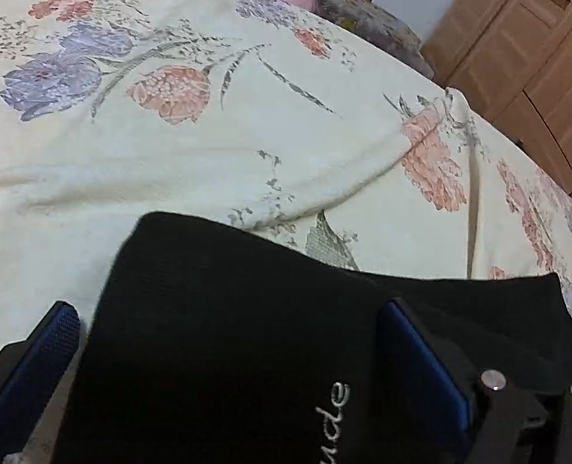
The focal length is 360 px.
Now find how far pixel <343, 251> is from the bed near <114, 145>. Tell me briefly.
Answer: My estimate is 5.0 inches.
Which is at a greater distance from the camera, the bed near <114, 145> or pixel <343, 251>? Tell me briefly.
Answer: Pixel <343, 251>, I'd say.
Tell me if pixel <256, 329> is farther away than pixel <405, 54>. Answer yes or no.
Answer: no
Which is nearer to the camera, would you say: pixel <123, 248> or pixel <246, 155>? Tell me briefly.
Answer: I'd say pixel <123, 248>.
